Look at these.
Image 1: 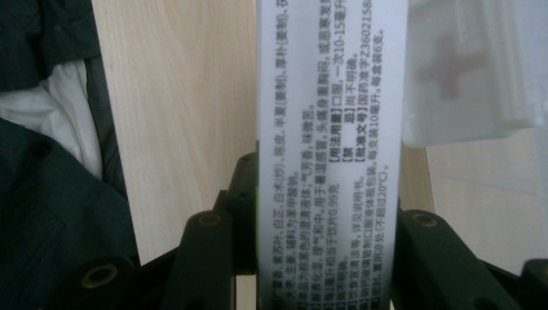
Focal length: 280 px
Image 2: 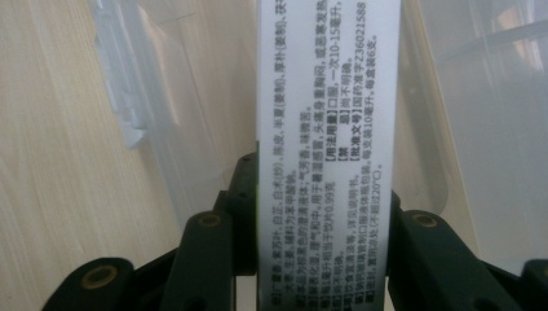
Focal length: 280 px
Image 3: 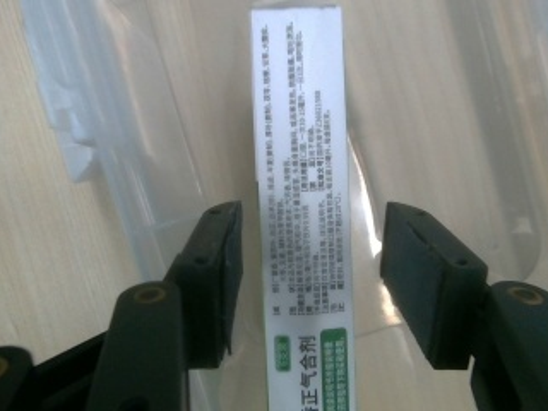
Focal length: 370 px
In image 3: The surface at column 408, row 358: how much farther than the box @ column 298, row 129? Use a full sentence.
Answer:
The front-to-back separation from the box @ column 298, row 129 back to the surface at column 408, row 358 is 108 mm.
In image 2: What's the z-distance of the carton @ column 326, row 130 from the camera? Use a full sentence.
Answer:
The camera's distance to the carton @ column 326, row 130 comes out to 62 mm.
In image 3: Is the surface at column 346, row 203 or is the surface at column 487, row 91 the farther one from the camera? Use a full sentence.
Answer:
Of the surface at column 346, row 203 and the surface at column 487, row 91, the more remote from the camera is the surface at column 487, row 91.
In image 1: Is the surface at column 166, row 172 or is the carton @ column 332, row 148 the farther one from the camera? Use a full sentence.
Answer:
When the surface at column 166, row 172 and the carton @ column 332, row 148 are compared by camera distance, the farther is the surface at column 166, row 172.
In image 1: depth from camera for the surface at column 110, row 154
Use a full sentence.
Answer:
As far as I can tell, the surface at column 110, row 154 is 285 mm from the camera.
